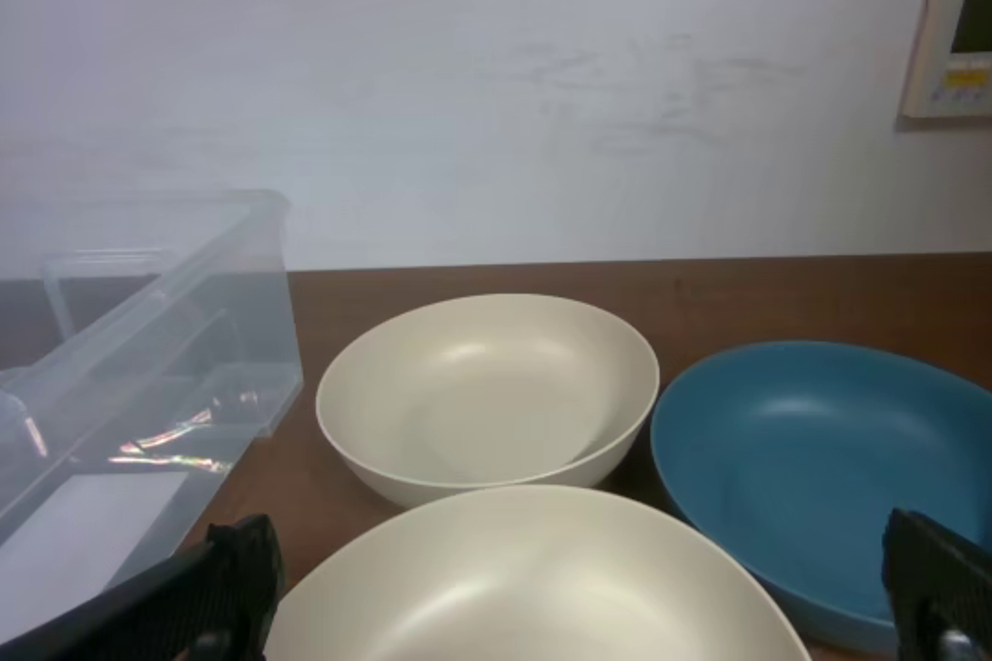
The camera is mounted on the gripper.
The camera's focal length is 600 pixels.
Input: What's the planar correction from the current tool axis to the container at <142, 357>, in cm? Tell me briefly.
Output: It's 20.6 cm to the left and 6.0 cm down.
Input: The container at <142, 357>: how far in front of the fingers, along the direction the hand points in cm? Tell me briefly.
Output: Roughly 18.0 cm.
